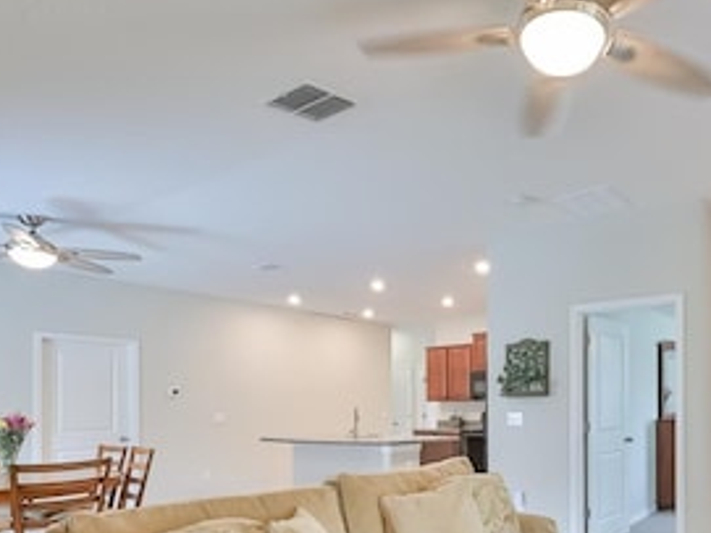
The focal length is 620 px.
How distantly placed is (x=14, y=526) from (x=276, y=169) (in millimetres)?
2697

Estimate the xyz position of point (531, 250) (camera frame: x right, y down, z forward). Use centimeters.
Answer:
(149, -13, 506)

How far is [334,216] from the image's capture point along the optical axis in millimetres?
5097

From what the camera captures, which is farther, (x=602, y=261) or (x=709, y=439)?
(x=602, y=261)

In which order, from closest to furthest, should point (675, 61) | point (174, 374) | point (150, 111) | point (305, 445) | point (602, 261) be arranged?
point (675, 61)
point (150, 111)
point (602, 261)
point (305, 445)
point (174, 374)

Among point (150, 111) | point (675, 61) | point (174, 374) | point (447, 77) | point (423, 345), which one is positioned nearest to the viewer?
point (675, 61)

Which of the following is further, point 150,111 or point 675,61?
point 150,111

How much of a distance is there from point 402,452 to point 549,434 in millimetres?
1578

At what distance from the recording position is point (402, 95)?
10.1 feet

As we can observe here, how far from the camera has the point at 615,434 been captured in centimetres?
493

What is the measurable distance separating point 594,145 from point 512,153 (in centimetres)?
47

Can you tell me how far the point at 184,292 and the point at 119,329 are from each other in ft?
2.80

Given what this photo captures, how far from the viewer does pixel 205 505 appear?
8.38ft

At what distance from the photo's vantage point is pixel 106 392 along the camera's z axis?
7985 millimetres

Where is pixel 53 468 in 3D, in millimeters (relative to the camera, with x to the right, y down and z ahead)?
(-1732, 1294, 4417)

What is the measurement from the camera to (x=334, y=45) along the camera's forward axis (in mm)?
2686

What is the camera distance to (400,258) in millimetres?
6234

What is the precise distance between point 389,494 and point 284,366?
6367 millimetres

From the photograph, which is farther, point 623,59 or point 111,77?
point 111,77

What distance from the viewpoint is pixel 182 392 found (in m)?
8.33

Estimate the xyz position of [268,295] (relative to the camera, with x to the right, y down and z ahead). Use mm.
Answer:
(-918, 432, 8568)

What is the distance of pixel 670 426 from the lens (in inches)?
235

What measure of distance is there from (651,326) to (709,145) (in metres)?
3.54
